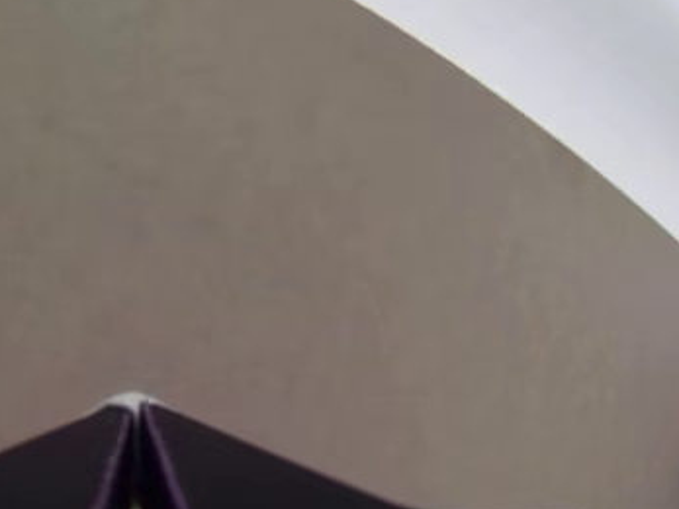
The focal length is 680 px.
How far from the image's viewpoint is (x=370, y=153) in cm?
33.2

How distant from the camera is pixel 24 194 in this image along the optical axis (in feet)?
0.74

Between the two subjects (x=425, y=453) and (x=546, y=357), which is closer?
(x=425, y=453)

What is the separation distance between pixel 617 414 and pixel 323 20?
32.4 cm

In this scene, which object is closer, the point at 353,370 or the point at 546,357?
the point at 353,370

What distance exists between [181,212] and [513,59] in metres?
0.32

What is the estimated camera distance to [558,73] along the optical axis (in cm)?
49.0

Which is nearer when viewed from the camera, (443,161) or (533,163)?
(443,161)

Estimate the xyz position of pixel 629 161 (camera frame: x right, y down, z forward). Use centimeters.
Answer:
(26.8, -7.9, 56.9)

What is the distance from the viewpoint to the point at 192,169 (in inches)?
10.68

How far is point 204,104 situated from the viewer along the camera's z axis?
281mm

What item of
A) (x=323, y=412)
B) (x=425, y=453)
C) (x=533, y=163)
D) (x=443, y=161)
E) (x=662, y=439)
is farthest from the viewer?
(x=662, y=439)

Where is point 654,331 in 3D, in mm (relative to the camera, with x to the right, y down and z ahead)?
(253, 58, 489)

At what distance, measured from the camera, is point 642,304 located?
482mm

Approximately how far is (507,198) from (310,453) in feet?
0.64

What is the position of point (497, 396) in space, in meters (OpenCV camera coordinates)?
(0.090, 0.076, 0.362)

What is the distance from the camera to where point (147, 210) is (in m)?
0.26

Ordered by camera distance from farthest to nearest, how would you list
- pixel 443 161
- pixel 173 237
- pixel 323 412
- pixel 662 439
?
1. pixel 662 439
2. pixel 443 161
3. pixel 323 412
4. pixel 173 237

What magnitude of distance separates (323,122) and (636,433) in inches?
13.03

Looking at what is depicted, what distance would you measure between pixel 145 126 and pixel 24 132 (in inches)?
2.00

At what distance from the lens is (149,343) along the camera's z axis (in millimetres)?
247

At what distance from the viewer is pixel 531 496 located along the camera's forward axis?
37.0 centimetres

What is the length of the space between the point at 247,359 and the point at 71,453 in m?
0.20
